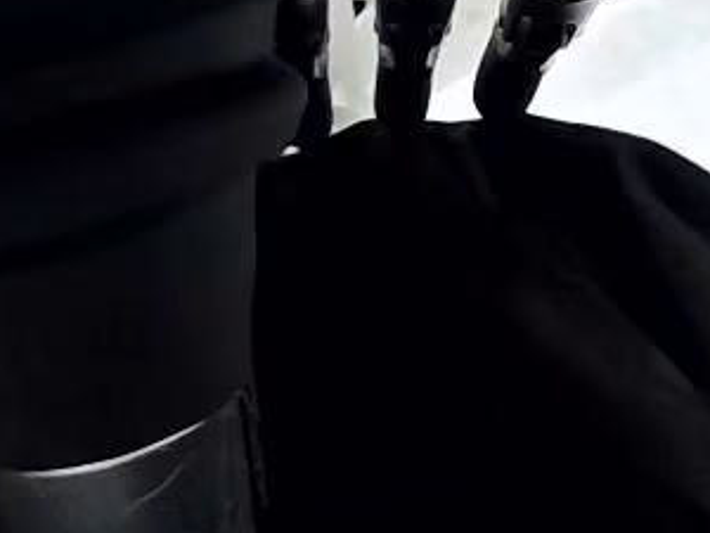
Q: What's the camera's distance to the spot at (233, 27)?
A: 6 cm
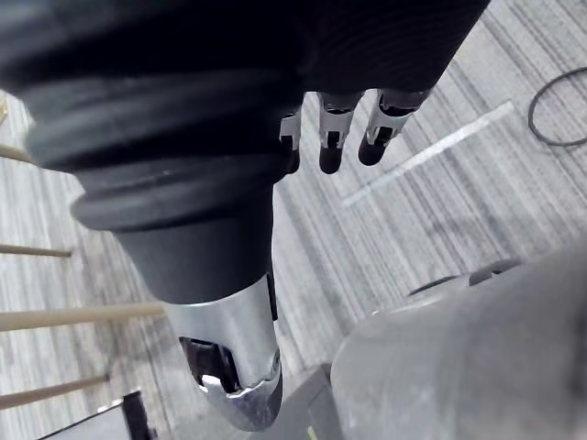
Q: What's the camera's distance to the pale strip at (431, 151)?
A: 50 cm
